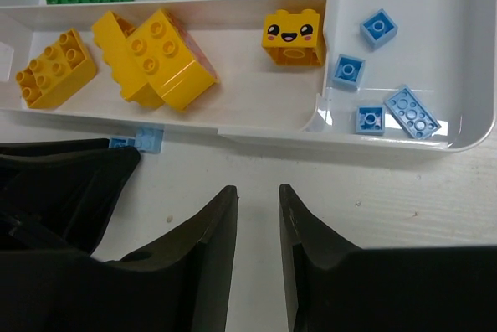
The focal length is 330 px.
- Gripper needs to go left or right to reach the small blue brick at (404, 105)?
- Going by the photo, right.
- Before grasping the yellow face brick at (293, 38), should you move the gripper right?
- yes
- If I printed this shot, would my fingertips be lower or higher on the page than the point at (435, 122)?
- In the shot, the fingertips appear lower than the point at (435, 122).
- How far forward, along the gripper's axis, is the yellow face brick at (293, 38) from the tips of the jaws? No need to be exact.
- 8cm or so.
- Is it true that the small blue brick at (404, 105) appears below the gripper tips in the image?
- No.
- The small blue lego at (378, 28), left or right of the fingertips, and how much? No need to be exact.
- Approximately 7cm to the right.
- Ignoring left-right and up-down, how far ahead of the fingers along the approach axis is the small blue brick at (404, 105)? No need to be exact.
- The small blue brick at (404, 105): 6cm.
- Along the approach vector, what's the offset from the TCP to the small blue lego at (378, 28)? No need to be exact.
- Close to 10cm.
